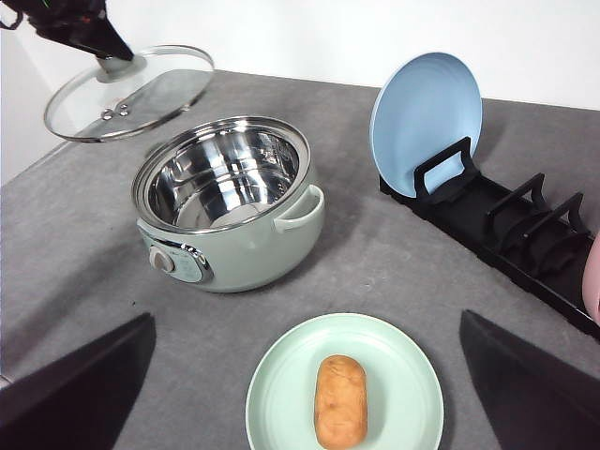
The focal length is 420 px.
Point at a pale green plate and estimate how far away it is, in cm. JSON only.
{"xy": [290, 383], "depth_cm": 47.1}
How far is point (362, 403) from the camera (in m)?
0.406
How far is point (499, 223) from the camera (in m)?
0.570
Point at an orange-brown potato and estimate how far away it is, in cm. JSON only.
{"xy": [339, 399], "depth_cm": 40.5}
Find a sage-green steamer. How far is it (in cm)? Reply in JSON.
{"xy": [254, 245], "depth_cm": 50.0}
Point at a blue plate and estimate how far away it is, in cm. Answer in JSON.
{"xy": [427, 117], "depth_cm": 62.0}
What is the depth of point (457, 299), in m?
0.522
